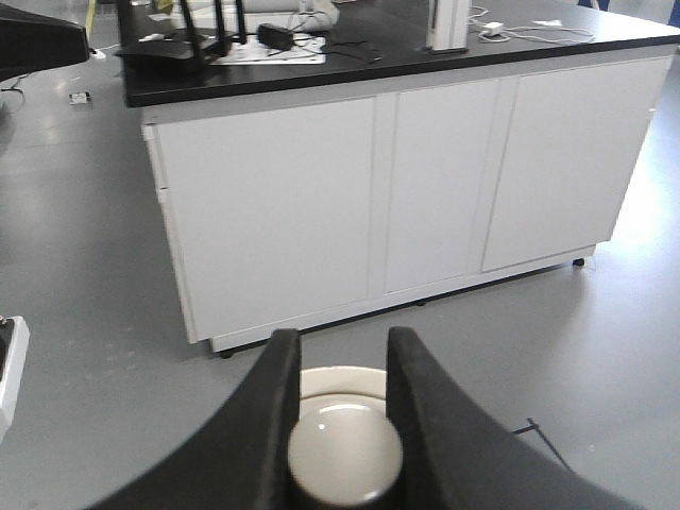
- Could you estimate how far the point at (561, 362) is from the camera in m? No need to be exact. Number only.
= 1.5
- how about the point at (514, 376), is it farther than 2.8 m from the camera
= No
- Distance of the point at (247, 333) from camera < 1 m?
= No
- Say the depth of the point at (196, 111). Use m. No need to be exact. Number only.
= 1.1
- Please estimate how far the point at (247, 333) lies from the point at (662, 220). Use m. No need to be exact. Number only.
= 1.7
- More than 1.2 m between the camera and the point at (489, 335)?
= Yes
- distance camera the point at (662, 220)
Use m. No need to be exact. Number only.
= 2.2
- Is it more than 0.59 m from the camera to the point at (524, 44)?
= Yes
